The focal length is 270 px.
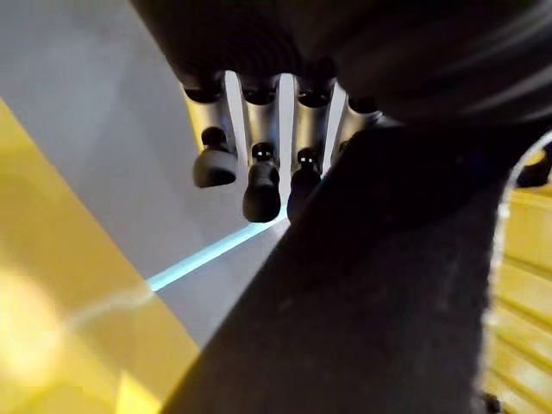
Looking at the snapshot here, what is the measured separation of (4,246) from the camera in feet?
0.532

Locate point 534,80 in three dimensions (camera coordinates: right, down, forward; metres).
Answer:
(0.052, -0.029, 0.055)

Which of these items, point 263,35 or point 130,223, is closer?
point 263,35

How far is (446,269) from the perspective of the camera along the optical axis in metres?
0.044

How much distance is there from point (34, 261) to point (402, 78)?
0.247 meters

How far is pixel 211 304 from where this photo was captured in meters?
0.736

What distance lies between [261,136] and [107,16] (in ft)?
1.829

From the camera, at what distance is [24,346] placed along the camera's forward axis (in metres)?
0.151

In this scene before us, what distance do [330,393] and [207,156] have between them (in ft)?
0.375

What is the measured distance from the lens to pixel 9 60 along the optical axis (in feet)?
1.423

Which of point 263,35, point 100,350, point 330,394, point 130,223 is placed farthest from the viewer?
point 130,223

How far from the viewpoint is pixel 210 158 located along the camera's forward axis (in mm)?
120

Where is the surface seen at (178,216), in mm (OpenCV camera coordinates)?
(-239, -13, 627)

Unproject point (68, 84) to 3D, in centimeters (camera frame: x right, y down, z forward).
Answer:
(-37.6, -24.4, 47.5)

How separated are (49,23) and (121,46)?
0.351 feet

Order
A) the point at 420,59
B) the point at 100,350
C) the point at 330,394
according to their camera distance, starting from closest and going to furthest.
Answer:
the point at 330,394
the point at 420,59
the point at 100,350

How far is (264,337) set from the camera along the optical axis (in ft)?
0.120

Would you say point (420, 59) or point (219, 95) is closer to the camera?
point (420, 59)

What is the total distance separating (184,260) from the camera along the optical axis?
0.665m

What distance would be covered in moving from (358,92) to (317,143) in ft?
0.182

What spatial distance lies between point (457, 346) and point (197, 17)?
0.346 feet

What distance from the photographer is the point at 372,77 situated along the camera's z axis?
0.061 metres

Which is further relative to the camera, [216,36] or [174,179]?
[174,179]
